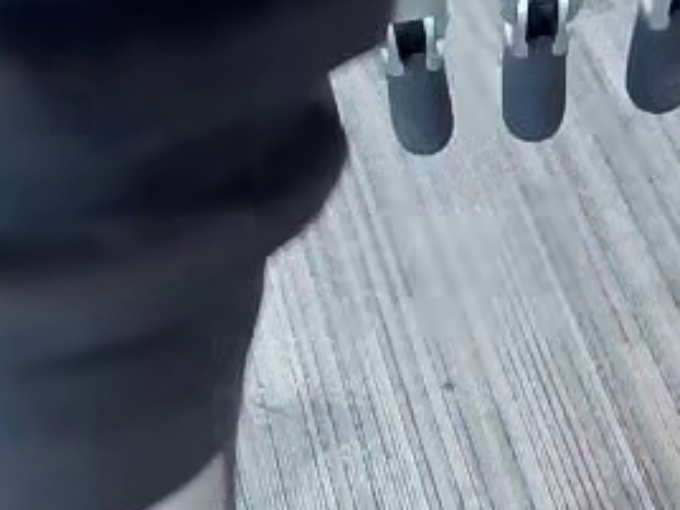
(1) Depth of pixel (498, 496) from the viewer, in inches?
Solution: ~20 in.
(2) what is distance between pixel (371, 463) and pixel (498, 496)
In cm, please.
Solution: ~8 cm.
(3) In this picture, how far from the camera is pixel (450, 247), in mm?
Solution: ~581 mm.
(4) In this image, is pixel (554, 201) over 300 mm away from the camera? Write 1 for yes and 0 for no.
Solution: 1
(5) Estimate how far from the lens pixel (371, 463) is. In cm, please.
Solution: ~53 cm.
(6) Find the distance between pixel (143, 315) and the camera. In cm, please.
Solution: ~7 cm.
